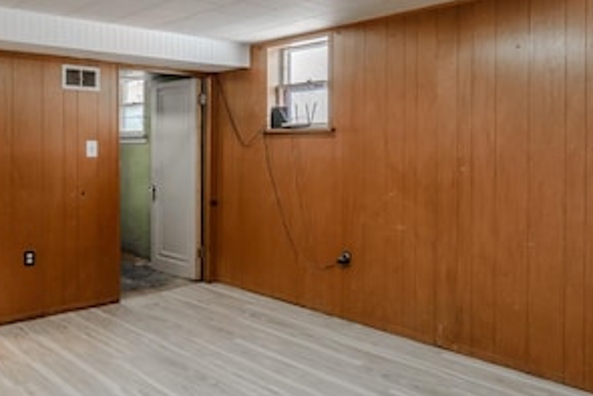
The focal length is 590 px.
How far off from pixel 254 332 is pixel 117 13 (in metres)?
2.60

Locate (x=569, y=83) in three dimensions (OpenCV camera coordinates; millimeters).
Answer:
(1630, -686, 3365)

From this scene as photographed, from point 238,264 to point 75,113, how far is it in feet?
6.81

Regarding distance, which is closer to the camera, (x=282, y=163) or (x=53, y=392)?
(x=53, y=392)

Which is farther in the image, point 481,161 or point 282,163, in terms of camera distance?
point 282,163

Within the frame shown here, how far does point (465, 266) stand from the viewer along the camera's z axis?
3.99 m

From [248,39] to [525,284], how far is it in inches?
126

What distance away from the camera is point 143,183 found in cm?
737

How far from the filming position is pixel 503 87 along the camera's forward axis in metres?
3.68

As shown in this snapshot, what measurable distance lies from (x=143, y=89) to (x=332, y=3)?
3.76 metres

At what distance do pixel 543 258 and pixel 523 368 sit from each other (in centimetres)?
72

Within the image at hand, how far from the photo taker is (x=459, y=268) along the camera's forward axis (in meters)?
4.03

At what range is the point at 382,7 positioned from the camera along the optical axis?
4.07 m

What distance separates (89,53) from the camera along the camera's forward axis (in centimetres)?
478

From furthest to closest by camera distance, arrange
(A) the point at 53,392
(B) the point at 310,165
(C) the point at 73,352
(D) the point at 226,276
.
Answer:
(D) the point at 226,276 > (B) the point at 310,165 > (C) the point at 73,352 > (A) the point at 53,392

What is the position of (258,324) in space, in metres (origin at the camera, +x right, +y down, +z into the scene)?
(-0.29, 0.98, 4.77)

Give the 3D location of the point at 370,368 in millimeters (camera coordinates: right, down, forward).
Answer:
(482, 1069, 3844)

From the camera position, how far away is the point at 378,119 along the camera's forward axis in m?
4.46

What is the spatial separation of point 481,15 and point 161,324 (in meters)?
3.33

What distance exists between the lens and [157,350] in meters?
4.20

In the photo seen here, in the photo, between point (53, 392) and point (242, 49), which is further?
point (242, 49)

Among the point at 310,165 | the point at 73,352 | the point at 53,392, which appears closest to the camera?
the point at 53,392

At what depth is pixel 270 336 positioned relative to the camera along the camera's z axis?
4477 millimetres
